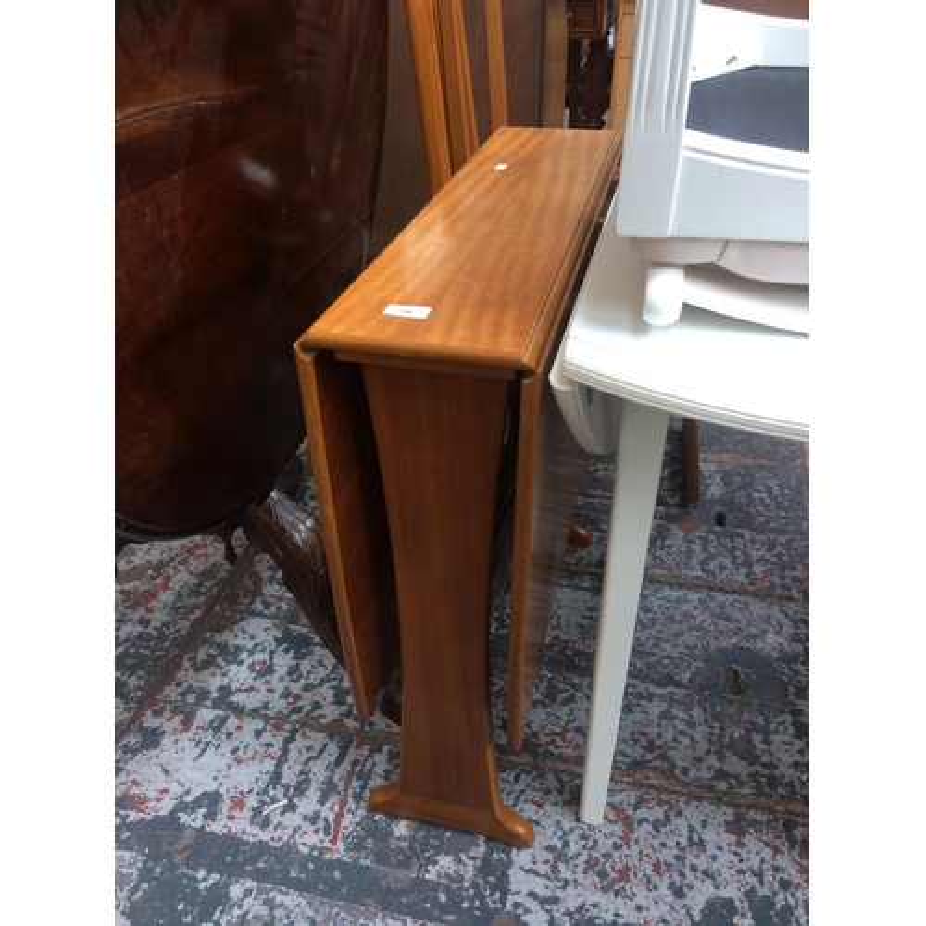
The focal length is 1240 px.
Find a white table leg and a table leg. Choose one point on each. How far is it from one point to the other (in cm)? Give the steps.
White table leg: at (621, 591), depth: about 182.4 cm
Table leg: at (445, 591), depth: about 184.4 cm
Difference across the image: about 26.0 cm
Depth difference = 184.4 - 182.4 = 2.0 cm
Total distance = sqrt(difference across the image^2 + depth difference^2) = sqrt(26.0^2 + 2.0^2) = 26.1 cm
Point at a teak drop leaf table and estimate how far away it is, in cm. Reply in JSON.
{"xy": [452, 456], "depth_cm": 170.8}
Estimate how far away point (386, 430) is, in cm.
170.4
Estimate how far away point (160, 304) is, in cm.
172.6
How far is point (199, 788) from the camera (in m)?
2.197
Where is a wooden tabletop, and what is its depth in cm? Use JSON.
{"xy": [480, 258], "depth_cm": 180.9}
